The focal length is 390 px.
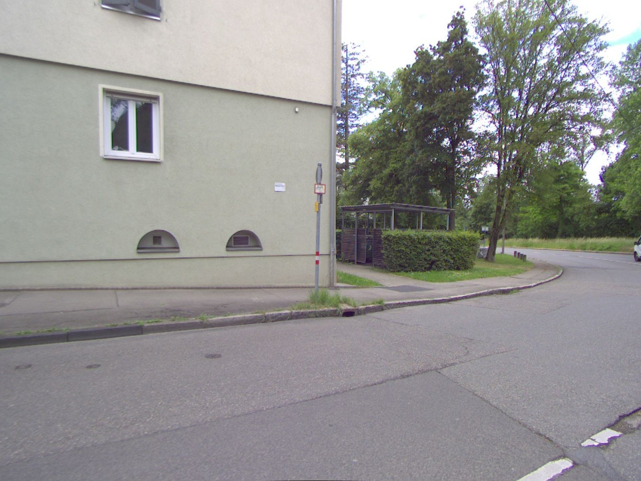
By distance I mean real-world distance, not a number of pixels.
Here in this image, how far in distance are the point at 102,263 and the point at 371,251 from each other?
1244 centimetres

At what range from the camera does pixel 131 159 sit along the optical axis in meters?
8.68

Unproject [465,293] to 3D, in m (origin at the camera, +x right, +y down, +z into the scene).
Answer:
(4.15, 1.46, 11.27)

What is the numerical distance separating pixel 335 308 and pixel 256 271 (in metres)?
2.68

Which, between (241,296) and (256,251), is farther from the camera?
(256,251)

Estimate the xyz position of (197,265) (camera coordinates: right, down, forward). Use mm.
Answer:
(-2957, 580, 9484)

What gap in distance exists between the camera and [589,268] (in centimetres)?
2160

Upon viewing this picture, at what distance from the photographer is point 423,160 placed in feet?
81.3

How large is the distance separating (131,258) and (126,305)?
2.08 metres

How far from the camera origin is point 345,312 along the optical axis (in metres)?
8.89

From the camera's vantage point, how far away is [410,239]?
16664 millimetres

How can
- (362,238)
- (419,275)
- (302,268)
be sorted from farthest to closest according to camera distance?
(362,238) > (419,275) > (302,268)

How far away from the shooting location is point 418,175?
2658cm

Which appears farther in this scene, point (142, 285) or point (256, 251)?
point (256, 251)

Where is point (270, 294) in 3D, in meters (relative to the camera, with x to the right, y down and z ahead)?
(-1.13, 1.17, 8.87)

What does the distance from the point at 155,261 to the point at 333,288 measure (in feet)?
13.6

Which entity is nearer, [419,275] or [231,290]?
[231,290]

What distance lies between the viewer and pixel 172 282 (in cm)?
914

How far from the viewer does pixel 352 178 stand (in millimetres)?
34689

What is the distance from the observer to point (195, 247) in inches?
370

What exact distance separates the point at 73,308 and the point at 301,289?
15.9 feet

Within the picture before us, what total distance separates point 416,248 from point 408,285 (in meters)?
5.51

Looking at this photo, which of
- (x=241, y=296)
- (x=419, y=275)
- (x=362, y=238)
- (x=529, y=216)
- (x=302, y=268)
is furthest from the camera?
(x=529, y=216)
